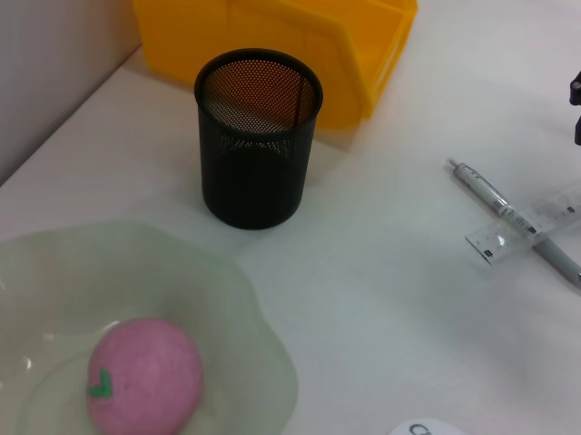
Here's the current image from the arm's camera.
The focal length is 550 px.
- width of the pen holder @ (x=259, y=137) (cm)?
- 7.6 cm
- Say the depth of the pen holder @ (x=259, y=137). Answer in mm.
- 334 mm
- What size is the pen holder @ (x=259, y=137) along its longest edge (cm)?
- 12.8 cm
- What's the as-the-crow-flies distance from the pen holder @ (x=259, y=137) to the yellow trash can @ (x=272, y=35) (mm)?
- 118 mm
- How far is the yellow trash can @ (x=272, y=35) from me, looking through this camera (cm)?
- 41.3 cm
